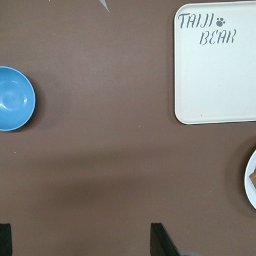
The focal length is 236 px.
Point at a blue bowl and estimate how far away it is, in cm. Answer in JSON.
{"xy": [2, 98], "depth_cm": 53.1}
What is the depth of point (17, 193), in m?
0.572
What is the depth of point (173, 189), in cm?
57.6
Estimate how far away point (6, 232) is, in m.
0.142
